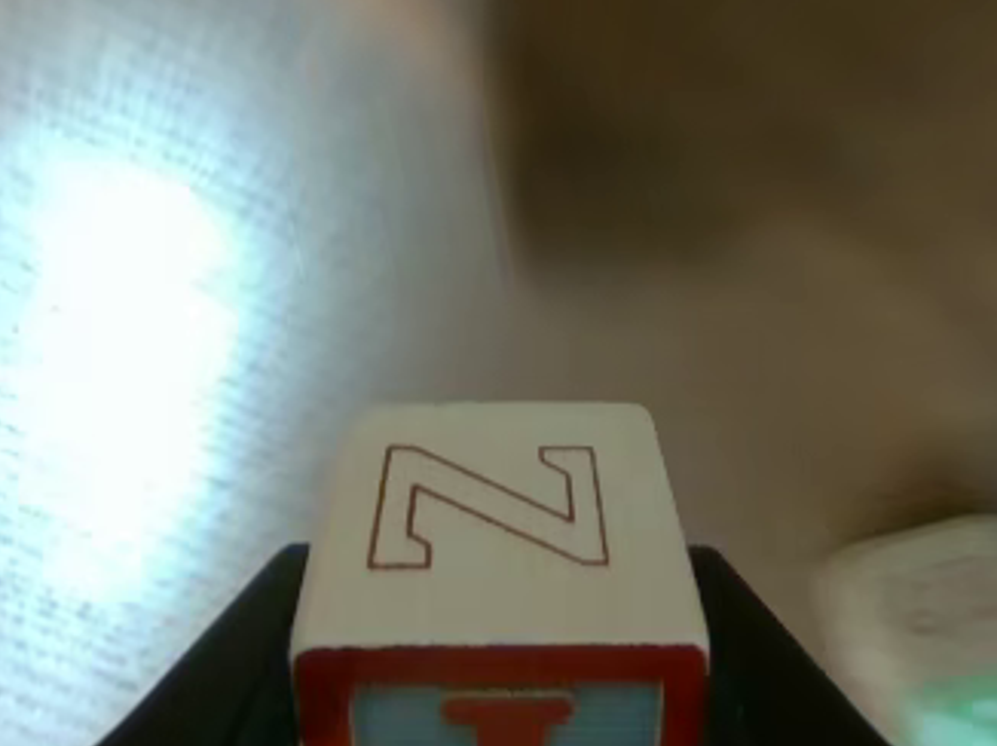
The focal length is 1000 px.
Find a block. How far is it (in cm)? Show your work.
Pixel: (500, 628)
Edge pixels: (301, 600), (698, 600)
Span in pixels = 698 − 301 = 397 px
Physical span ≈ 2.9 cm
Depth = focal length × physical span / span in pixels = 1000 × 2.9 / 397 = 7.3 cm
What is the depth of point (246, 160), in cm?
13.7
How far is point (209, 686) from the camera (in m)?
0.07
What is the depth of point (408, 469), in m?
0.08
